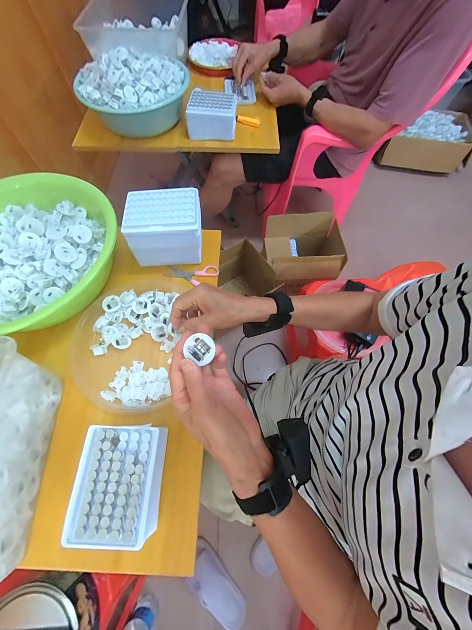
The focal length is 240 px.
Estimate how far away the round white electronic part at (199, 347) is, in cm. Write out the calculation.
Edge pixels: (199, 333), (200, 367)
True span ≈ 3.5 cm
Apparent span = √((200 − 199)² + (367 − 333)²) = 34 px
Depth = focal length × true span / apparent span = 240 × 3.5 / 34 = 24.7 cm
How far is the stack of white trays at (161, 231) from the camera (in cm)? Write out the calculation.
Edge pixels: (120, 227), (201, 227)
True span ≈ 15.7 cm
Apparent span = 201 − 120 = 81 px
Depth = focal length × true span / apparent span = 240 × 15.7 / 81 = 46.5 cm
